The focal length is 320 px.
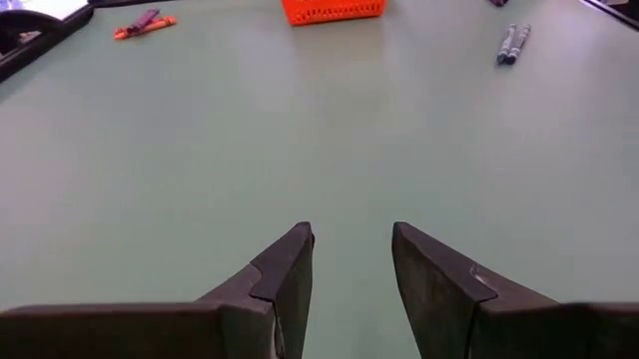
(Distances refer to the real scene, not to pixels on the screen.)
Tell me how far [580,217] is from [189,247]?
21.2 cm

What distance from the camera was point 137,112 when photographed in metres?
0.310

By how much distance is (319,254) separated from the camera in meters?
0.167

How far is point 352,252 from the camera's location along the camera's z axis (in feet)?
0.546

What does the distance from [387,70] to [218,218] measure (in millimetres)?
230

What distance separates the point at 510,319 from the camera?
1.92 inches

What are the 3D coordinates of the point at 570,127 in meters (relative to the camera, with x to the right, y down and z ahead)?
(0.179, -0.041, 0.230)

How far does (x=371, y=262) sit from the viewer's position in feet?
0.528

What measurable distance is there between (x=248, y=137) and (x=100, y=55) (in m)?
0.339

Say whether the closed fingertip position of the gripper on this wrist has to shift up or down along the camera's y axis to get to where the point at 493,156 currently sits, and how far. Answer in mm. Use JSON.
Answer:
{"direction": "up", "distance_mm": 37}

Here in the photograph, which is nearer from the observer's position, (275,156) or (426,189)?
(426,189)

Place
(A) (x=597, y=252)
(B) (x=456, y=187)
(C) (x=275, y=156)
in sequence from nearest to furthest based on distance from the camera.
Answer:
(A) (x=597, y=252), (B) (x=456, y=187), (C) (x=275, y=156)

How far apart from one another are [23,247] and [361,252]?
0.198 meters

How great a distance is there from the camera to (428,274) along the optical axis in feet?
0.252

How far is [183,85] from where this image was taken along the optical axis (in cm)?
34.7

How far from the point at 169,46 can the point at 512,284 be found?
1.649ft

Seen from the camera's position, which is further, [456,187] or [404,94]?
[404,94]

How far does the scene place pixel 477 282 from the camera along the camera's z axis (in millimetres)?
65

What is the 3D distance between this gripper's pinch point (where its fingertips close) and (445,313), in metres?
0.045

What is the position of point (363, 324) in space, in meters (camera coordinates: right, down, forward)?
(0.018, 0.060, 0.137)

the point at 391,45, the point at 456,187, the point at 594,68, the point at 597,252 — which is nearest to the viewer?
the point at 597,252

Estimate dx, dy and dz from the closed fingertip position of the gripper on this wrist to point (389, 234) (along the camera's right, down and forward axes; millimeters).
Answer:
(26, 8, 63)

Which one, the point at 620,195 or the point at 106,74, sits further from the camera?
the point at 106,74

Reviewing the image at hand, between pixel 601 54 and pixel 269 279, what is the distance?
1.286ft

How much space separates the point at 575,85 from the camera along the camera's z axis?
0.889 ft

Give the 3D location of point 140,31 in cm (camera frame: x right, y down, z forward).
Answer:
(-27.8, -23.3, 49.0)

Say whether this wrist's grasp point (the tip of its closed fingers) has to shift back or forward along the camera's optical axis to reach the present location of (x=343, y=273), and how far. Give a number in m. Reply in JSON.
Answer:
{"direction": "forward", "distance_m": 0.048}
